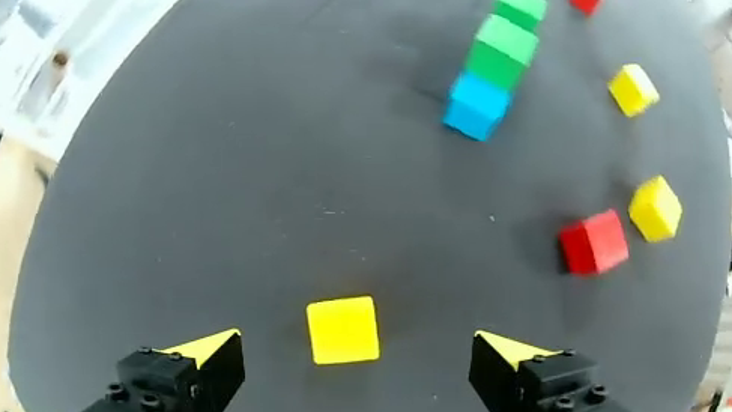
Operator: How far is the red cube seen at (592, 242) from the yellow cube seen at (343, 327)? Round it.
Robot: 0.15 m.
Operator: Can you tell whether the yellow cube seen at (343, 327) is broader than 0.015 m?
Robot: Yep.
